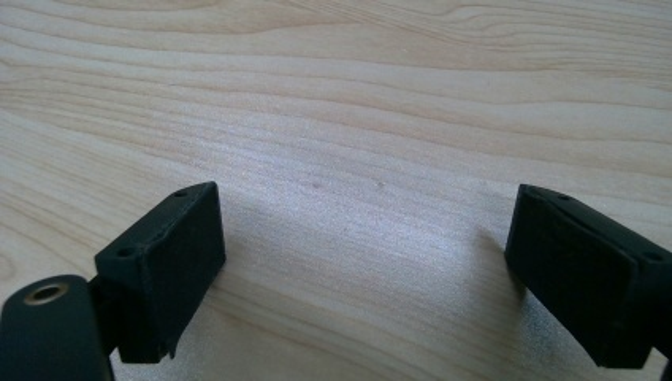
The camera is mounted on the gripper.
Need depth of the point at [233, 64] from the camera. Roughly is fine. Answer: 0.13 meters, roughly.
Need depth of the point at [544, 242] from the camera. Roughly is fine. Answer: 0.08 meters, roughly.
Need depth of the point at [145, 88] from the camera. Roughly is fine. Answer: 0.13 meters, roughly.
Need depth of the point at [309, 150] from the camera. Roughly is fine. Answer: 0.12 meters, roughly.
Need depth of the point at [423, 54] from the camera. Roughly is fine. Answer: 0.14 meters, roughly.
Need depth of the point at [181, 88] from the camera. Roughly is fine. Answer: 0.13 meters, roughly.
